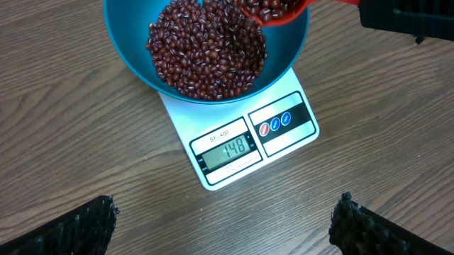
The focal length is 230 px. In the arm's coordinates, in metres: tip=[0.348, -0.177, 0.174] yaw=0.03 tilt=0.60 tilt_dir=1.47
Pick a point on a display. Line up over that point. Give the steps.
Display: pixel (228, 150)
Spot straight below the gripper: (213, 178)
Offset right in the image ≈ 0.016 m
Offset up in the image ≈ 0.032 m
Image right, in the arm's axes = (cos(yaw), sin(yaw)) = (cos(0.03), sin(0.03)) = (1.000, 0.030)
Image up, in the arm's axes = (-sin(yaw), cos(yaw)) = (-0.030, 1.000)
Move = offset right * image right + offset up * image up = 0.016 * (1.000, 0.030) + 0.032 * (-0.030, 1.000) = (0.015, 0.032) m
New position = tip + move = (0.348, -0.177) + (0.015, 0.032) = (0.363, -0.145) m
Distance to move = sqrt(0.015^2 + 0.032^2) = 0.035 m
Lined up before moving (within 0.02 m)? 0.035 >= 0.02, so no
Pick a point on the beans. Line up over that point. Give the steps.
Beans: pixel (206, 52)
Spot straight below the gripper: (213, 178)
Offset right in the image ≈ -0.011 m
Offset up in the image ≈ 0.123 m
Image right, in the arm's axes = (cos(yaw), sin(yaw)) = (cos(0.03), sin(0.03)) = (1.000, 0.030)
Image up, in the arm's axes = (-sin(yaw), cos(yaw)) = (-0.030, 1.000)
Move = offset right * image right + offset up * image up = -0.011 * (1.000, 0.030) + 0.123 * (-0.030, 1.000) = (-0.015, 0.123) m
New position = tip + move = (0.348, -0.177) + (-0.015, 0.123) = (0.333, -0.054) m
Distance to move = sqrt((-0.015)^2 + 0.123^2) = 0.124 m
Lined up before moving (within 0.02 m)? 0.124 >= 0.02, so no
